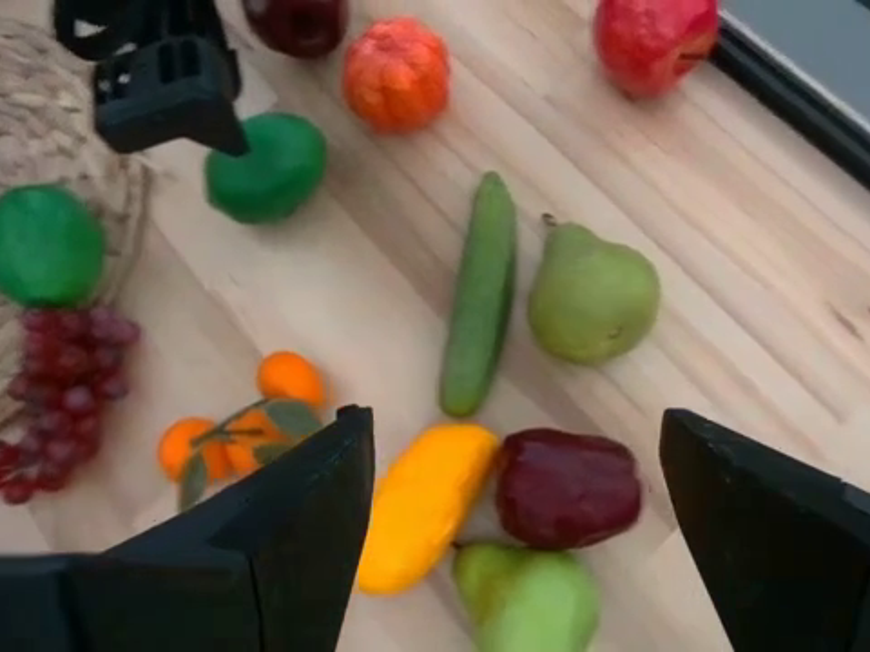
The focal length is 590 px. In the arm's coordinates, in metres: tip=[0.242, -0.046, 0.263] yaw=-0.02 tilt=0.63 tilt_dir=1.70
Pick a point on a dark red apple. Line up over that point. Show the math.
Dark red apple: pixel (570, 497)
Where the gripper would land: (532, 469)
Error right in the image ≈ 0.019 m
Error up in the image ≈ -0.015 m
Image right, in the arm's axes = (cos(yaw), sin(yaw)) = (cos(-0.02), sin(-0.02)) = (1.000, -0.020)
Image up, in the arm's axes = (-sin(yaw), cos(yaw)) = (0.020, 1.000)
Move = error right × image right + error up × image up = 0.019 × (1.000, -0.020) + (-0.015) × (0.020, 1.000) = (0.019, -0.015) m
Goal = tip + move = (0.242, -0.046) + (0.019, -0.015) = (0.261, -0.061) m
Length of the move = √(0.019² + (-0.015)²) = 0.024 m
Lined up before moving (within 0.02 m)? 0.024 ≥ 0.02, so no
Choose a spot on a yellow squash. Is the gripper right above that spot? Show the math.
Yellow squash: pixel (428, 489)
Where the gripper would land: (532, 469)
Error right in the image ≈ -0.059 m
Error up in the image ≈ -0.011 m
Image right, in the arm's axes = (cos(yaw), sin(yaw)) = (cos(-0.02), sin(-0.02)) = (1.000, -0.020)
Image up, in the arm's axes = (-sin(yaw), cos(yaw)) = (0.020, 1.000)
Move = error right × image right + error up × image up = -0.059 × (1.000, -0.020) + (-0.011) × (0.020, 1.000) = (-0.059, -0.010) m
Goal = tip + move = (0.242, -0.046) + (-0.059, -0.010) = (0.183, -0.056) m
Length of the move = √((-0.059)² + (-0.010)²) = 0.060 m
Lined up (within 0.02 m)? 0.060 ≥ 0.02, so no
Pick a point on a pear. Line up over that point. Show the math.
Pear: pixel (593, 301)
Where the gripper would land: (532, 469)
Error right in the image ≈ 0.037 m
Error up in the image ≈ 0.092 m
Image right, in the arm's axes = (cos(yaw), sin(yaw)) = (cos(-0.02), sin(-0.02)) = (1.000, -0.020)
Image up, in the arm's axes = (-sin(yaw), cos(yaw)) = (0.020, 1.000)
Move = error right × image right + error up × image up = 0.037 × (1.000, -0.020) + 0.092 × (0.020, 1.000) = (0.039, 0.091) m
Goal = tip + move = (0.242, -0.046) + (0.039, 0.091) = (0.281, 0.045) m
Length of the move = √(0.039² + 0.091²) = 0.099 m
Lined up before moving (within 0.02 m)? 0.099 ≥ 0.02, so no
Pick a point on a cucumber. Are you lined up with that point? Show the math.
Cucumber: pixel (484, 287)
Where the gripper would land: (532, 469)
Error right in the image ≈ -0.027 m
Error up in the image ≈ 0.113 m
Image right, in the arm's axes = (cos(yaw), sin(yaw)) = (cos(-0.02), sin(-0.02)) = (1.000, -0.020)
Image up, in the arm's axes = (-sin(yaw), cos(yaw)) = (0.020, 1.000)
Move = error right × image right + error up × image up = -0.027 × (1.000, -0.020) + 0.113 × (0.020, 1.000) = (-0.025, 0.114) m
Goal = tip + move = (0.242, -0.046) + (-0.025, 0.114) = (0.217, 0.068) m
Length of the move = √((-0.025)² + 0.114²) = 0.117 m
Lined up (within 0.02 m)? 0.117 ≥ 0.02, so no
